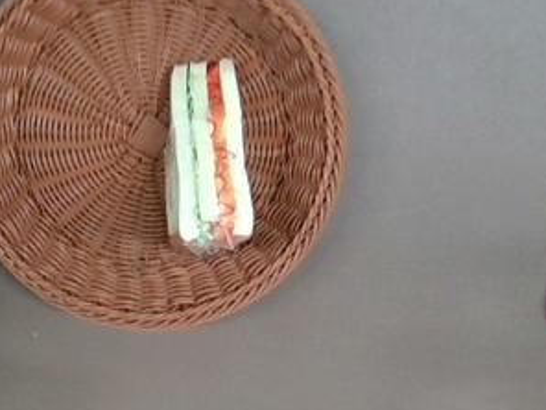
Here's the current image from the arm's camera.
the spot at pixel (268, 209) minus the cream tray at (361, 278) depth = not visible
pixel of the round reddish-brown wicker basket = (56, 126)
depth to the spot at pixel (211, 316) = 56.1 centimetres
distance camera to the spot at pixel (214, 409) = 63.3 centimetres
